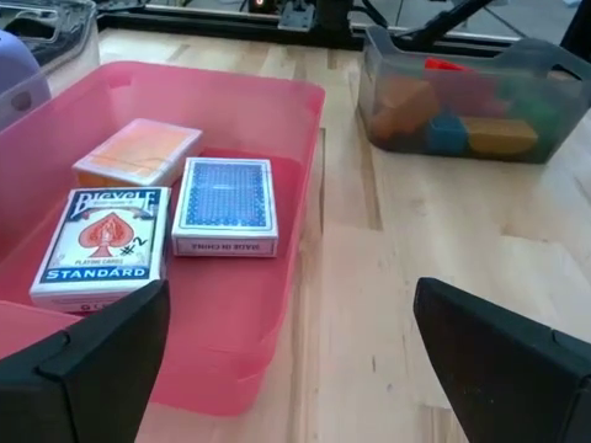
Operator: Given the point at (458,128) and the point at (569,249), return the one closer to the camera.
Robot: point at (569,249)
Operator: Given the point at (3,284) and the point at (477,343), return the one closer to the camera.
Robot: point at (477,343)
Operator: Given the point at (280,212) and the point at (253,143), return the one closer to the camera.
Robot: point at (280,212)
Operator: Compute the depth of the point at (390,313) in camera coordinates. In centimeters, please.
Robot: 23.8
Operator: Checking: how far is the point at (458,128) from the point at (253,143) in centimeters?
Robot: 18.6
